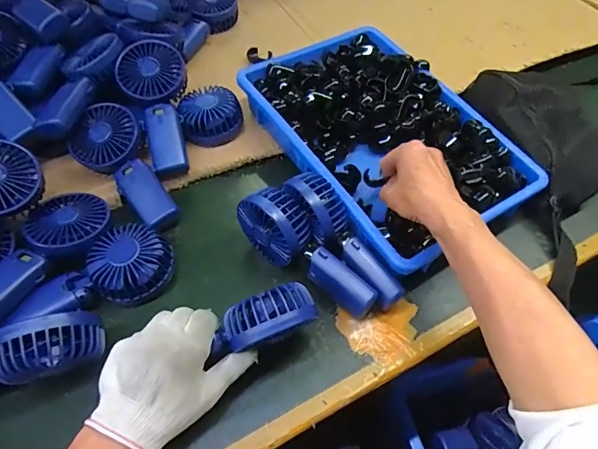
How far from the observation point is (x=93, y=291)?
456mm

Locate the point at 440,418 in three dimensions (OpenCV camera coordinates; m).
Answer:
(0.250, 0.343, 0.739)

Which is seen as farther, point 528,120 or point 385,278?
point 528,120

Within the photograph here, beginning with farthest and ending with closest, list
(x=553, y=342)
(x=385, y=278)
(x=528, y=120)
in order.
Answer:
(x=528, y=120) > (x=385, y=278) > (x=553, y=342)

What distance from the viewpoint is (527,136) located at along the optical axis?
0.549 meters

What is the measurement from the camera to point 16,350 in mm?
368

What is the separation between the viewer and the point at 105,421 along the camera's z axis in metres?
0.343

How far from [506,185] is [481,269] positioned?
0.700 feet

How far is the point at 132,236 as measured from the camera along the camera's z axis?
47.4 centimetres

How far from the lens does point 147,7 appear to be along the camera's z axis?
1.921 feet

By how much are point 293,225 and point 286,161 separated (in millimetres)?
182

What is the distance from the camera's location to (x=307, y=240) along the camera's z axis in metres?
0.468

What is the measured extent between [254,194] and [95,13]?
1.288 ft

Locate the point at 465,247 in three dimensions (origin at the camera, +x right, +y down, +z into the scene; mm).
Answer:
(144, 20, 361)

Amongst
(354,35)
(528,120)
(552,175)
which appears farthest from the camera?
(354,35)

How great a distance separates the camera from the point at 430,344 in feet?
1.478

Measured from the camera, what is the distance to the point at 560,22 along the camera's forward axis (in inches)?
30.27

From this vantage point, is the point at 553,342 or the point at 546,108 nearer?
the point at 553,342

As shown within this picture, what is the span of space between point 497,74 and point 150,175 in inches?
20.15

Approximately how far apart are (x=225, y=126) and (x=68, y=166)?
20.9cm

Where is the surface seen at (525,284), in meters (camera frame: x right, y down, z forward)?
(0.178, 0.047, 0.325)

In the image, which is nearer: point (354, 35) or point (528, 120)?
point (528, 120)

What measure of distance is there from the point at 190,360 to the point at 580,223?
500 millimetres
